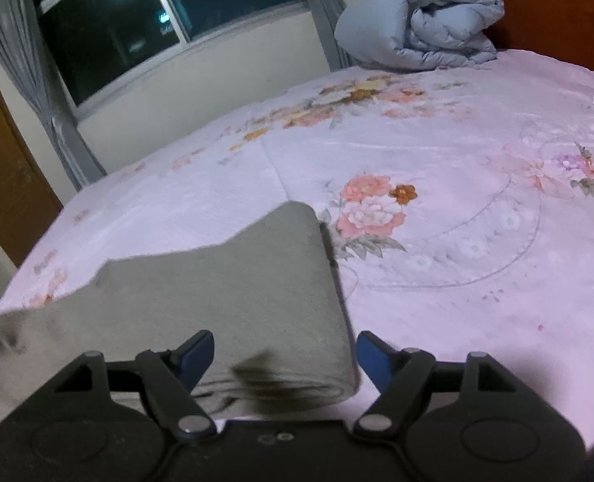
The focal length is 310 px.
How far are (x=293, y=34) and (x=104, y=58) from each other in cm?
114.5

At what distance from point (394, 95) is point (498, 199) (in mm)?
466

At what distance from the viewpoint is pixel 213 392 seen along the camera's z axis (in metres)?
0.16

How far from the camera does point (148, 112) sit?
1.53 m

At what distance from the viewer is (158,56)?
1417mm

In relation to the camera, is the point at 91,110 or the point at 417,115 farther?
the point at 91,110

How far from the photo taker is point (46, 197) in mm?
1549

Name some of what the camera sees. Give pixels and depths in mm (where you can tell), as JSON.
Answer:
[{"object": "bed", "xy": [478, 304], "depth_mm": 172}, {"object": "pants", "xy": [227, 288]}, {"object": "rolled light blue duvet", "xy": [425, 25], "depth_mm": 669}]

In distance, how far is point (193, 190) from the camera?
52.9 centimetres

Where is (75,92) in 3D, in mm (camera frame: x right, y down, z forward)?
(-1362, -972, 1380)

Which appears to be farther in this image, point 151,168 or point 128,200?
point 151,168

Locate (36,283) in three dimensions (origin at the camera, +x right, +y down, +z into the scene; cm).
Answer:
(-65.1, 9.1, 55.5)

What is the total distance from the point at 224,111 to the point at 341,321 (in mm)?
1718

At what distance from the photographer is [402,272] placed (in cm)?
21.9

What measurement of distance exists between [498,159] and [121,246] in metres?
0.57

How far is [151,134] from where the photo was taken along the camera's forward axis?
1.59m

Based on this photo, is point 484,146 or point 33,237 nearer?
point 484,146

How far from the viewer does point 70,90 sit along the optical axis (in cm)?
136.1
